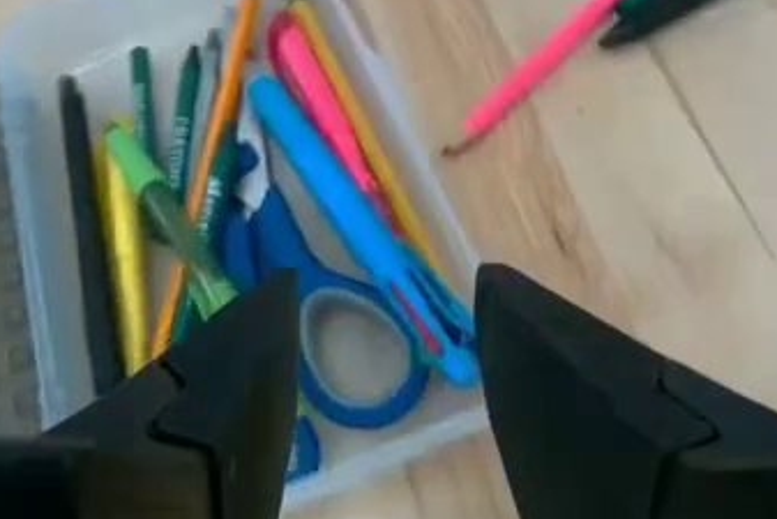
[request] From the camera's view, a person staring at the blue pen @ (434, 314) hears 'look at the pink pen @ (300, 72)'. Which way do they turn, right or left?
[reply] left
[request] From the camera's viewpoint, would 'go right of the blue pen @ (434, 314)' be a good hint for finding the pink pen @ (300, 72)?
[reply] no
[request] Turn the image a quarter turn anticlockwise: which of the pink pen @ (300, 72) or the blue pen @ (434, 314) is then nearer the left-hand edge?
[reply] the pink pen
